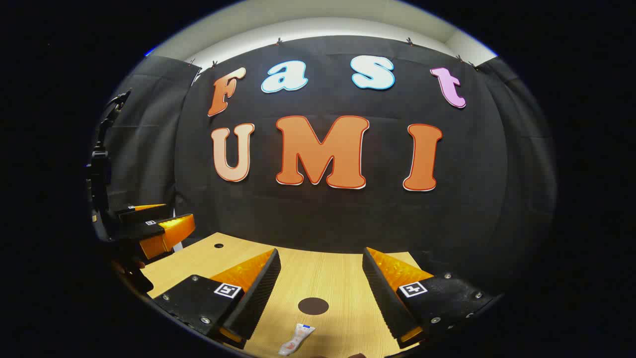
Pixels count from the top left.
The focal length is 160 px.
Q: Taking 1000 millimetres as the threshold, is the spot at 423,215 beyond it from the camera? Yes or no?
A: No.
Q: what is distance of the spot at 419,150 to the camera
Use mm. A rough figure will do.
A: Depth: 547 millimetres.
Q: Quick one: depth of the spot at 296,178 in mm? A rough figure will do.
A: That's 668 millimetres.
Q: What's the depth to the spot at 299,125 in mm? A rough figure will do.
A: Roughly 611 millimetres.
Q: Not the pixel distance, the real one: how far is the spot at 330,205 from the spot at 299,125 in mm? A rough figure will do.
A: Looks like 406 millimetres.
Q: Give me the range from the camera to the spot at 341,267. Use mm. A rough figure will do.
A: It's 600 millimetres away.
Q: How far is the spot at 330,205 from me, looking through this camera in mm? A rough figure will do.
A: Close to 678 millimetres.
